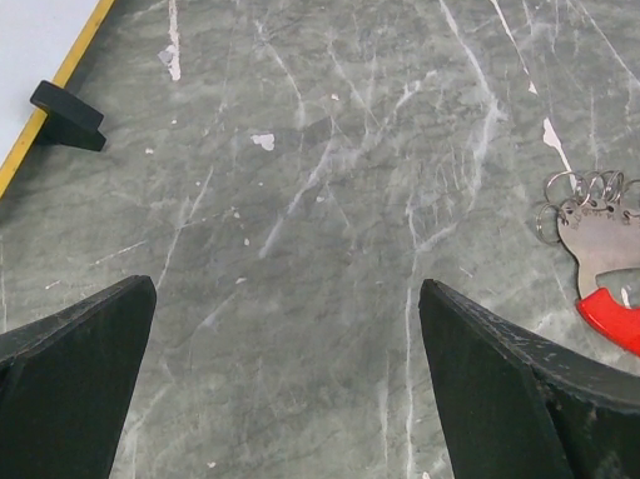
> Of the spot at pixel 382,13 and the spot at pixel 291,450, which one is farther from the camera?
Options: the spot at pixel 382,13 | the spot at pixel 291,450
the spot at pixel 382,13
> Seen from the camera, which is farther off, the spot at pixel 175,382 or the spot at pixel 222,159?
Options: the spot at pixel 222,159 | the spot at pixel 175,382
the spot at pixel 222,159
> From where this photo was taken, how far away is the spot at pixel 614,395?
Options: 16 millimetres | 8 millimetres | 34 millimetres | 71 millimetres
71 millimetres
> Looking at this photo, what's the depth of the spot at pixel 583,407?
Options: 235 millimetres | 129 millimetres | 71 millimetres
71 millimetres
